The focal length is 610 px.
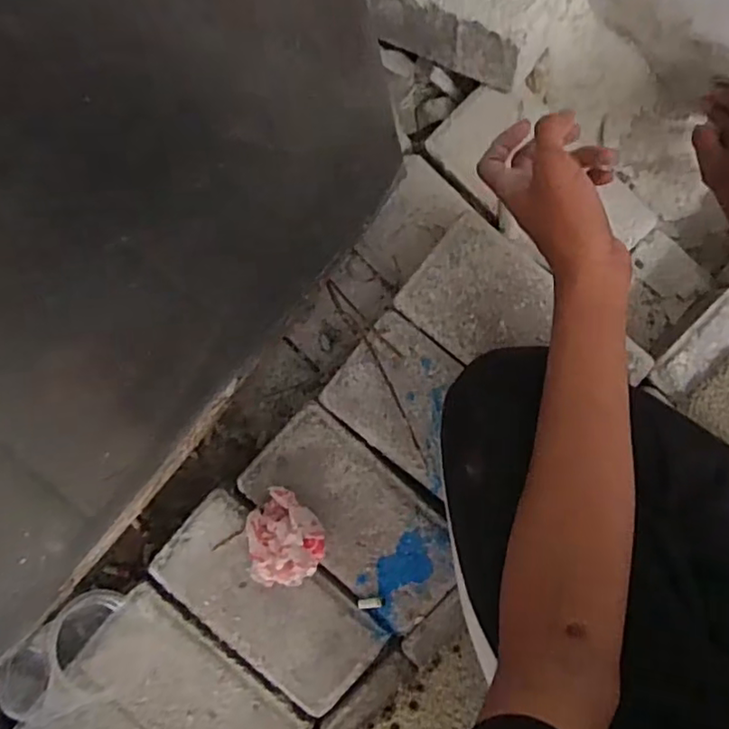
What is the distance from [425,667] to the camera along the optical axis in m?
0.531

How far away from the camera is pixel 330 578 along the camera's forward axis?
1.759 feet

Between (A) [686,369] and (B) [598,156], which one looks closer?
(B) [598,156]

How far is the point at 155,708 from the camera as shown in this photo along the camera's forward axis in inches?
22.46

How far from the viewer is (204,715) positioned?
0.566 meters

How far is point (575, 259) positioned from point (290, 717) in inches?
18.72

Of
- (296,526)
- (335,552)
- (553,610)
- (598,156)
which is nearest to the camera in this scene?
(553,610)

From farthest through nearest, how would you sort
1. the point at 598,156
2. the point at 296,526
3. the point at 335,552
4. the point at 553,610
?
1. the point at 335,552
2. the point at 296,526
3. the point at 598,156
4. the point at 553,610

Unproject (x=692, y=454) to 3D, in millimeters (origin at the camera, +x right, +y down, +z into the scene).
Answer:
(247, 68, 442)

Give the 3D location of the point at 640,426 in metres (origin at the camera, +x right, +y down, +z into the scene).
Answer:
(0.211, 0.048, 0.452)

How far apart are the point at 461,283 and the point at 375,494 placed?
7.82 inches

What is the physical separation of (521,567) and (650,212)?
0.375 metres

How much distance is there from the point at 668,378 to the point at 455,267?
0.673 ft

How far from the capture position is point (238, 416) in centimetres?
60.7

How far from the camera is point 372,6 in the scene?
1.844 ft

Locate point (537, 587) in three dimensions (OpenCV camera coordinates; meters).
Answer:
(0.108, 0.140, 0.371)

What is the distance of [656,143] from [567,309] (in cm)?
30.1

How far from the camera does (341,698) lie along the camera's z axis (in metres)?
0.547

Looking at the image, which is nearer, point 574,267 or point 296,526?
point 574,267

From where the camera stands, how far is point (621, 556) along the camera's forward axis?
37.2 centimetres

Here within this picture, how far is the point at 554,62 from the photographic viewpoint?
1.944 ft

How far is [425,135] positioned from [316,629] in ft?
1.550
